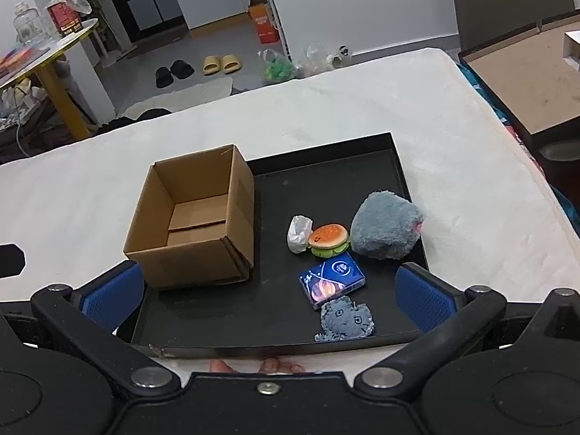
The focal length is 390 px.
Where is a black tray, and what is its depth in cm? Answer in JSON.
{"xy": [264, 315], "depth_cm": 46.6}
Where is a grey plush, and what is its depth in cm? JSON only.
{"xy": [387, 222], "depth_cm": 43.4}
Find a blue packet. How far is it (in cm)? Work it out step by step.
Location: (335, 277)
Edges: (305, 292), (357, 266)
Size in the image = √((357 - 305)² + (292 - 266)²) = 58 px
True size ≈ 7.1 cm
Depth = focal length × true size / size in the image = 390 × 7.1 / 58 = 47.7 cm
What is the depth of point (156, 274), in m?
0.49
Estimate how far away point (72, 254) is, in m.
0.69
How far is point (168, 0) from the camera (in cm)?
322.6
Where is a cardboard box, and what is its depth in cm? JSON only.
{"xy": [211, 196], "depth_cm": 64.8}
